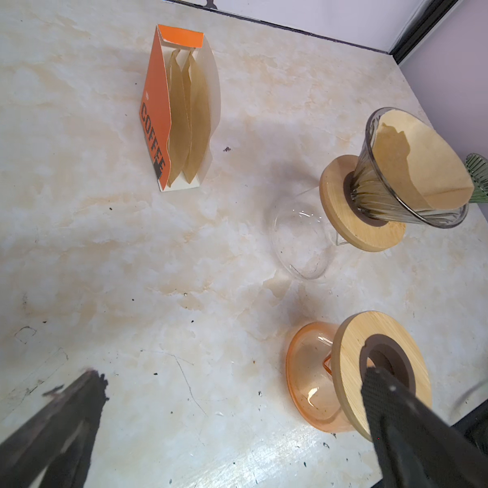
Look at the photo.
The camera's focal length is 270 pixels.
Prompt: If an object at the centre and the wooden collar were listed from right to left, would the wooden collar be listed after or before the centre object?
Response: Before.

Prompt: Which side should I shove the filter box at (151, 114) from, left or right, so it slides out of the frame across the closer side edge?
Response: Right.

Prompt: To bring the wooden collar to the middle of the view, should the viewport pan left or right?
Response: Right.

